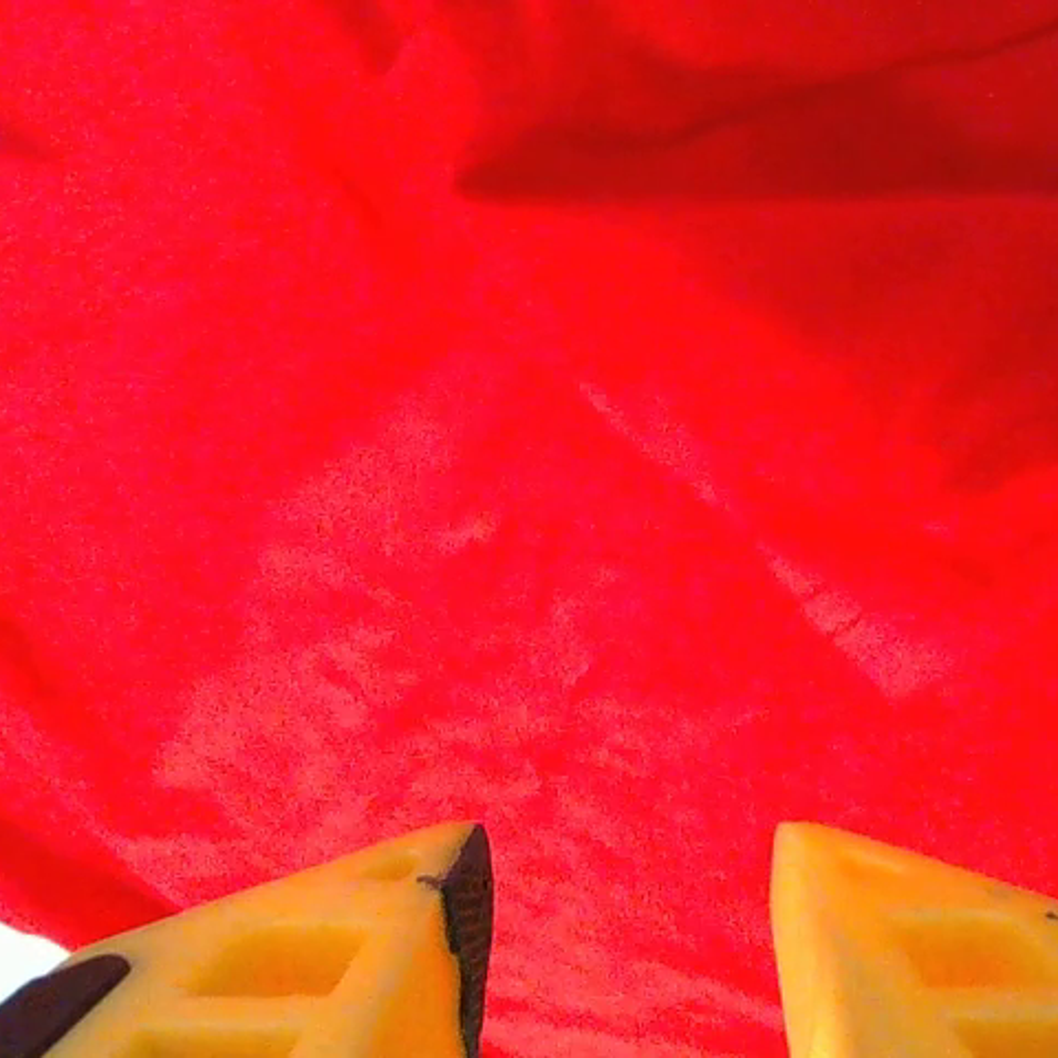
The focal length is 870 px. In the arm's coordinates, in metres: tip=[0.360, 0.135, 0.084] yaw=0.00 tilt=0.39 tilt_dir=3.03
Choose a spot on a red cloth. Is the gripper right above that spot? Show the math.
Red cloth: at (631, 435)
Going straight down, the gripper lands at: (774, 592)
Error right in the picture: about -0.026 m
Error up in the picture: about 0.027 m
Picture right, in the arm's axes = (cos(yaw), sin(yaw)) = (cos(0.00), sin(0.00)) = (1.000, 0.000)
Picture up, in the arm's axes = (-sin(yaw), cos(yaw)) = (0.000, 1.000)
Move = error right * picture right + error up * picture up = -0.026 * (1.000, 0.000) + 0.027 * (0.000, 1.000) = (-0.026, 0.027) m
Goal = tip + move = (0.360, 0.135) + (-0.026, 0.027) = (0.334, 0.162) m
Distance to move = sqrt((-0.026)^2 + 0.027^2) = 0.037 m
Lined up (within 0.02 m)? 0.037 >= 0.02, so no
